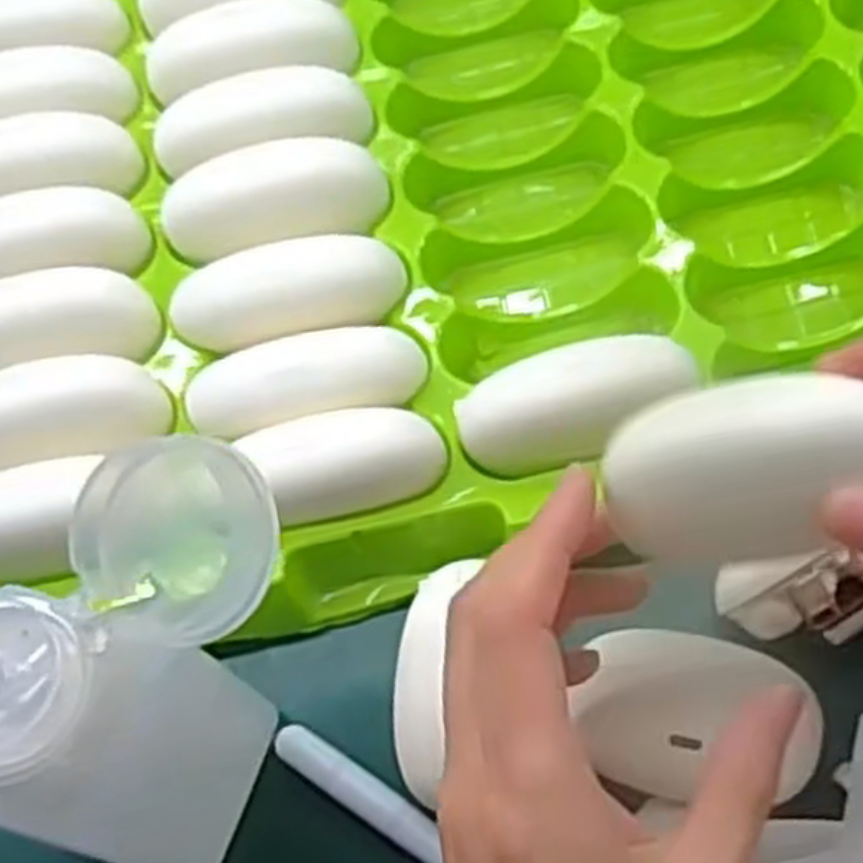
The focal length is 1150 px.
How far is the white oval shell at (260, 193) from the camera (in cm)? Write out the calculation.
Edge pixels: (159, 217), (386, 176)
Actual size ~ 7.0 cm
Apparent size = sqrt((386 - 159)**2 + (217 - 176)**2) = 231 px
Depth = focal length * actual size / apparent size = 1150 * 7.0 / 231 = 34.8 cm
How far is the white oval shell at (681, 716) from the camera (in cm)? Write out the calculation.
Edge pixels: (569, 700), (823, 742)
Actual size ~ 6.8 cm
Apparent size = sqrt((823 - 569)**2 + (742 - 700)**2) = 257 px
Depth = focal length * actual size / apparent size = 1150 * 6.8 / 257 = 30.4 cm
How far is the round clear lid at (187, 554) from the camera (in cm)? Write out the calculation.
Edge pixels: (190, 434), (190, 647)
Actual size ~ 4.5 cm
Apparent size = 647 - 434 = 213 px
Depth = focal length * actual size / apparent size = 1150 * 4.5 / 213 = 24.3 cm
